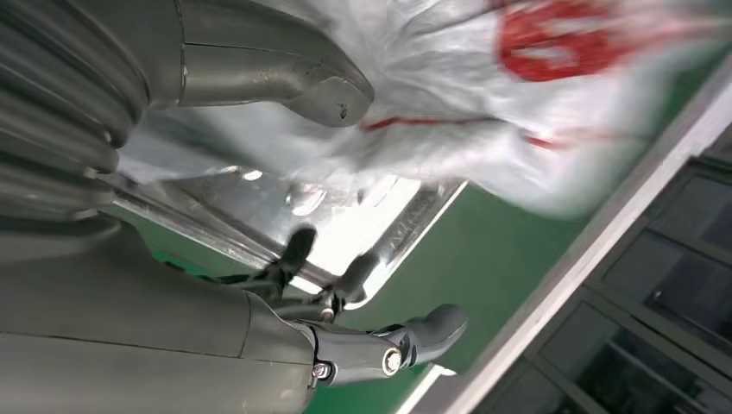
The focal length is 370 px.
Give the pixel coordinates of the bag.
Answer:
(483, 94)

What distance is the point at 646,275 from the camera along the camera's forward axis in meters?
2.062

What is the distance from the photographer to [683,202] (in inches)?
83.45

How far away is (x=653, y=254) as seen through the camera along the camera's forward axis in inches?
82.25

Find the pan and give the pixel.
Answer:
[345,225]
